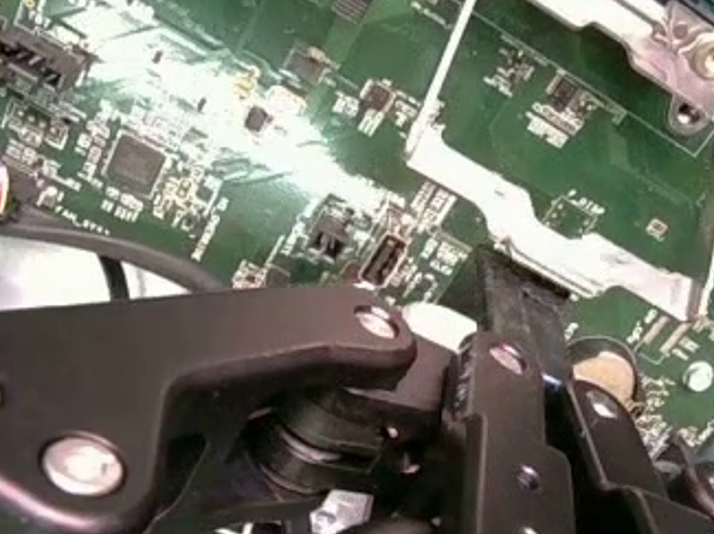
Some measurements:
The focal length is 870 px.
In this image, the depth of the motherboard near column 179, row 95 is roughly 0.199 metres.
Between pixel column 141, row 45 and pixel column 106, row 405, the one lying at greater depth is pixel column 141, row 45.
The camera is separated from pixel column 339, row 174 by 0.203 metres.
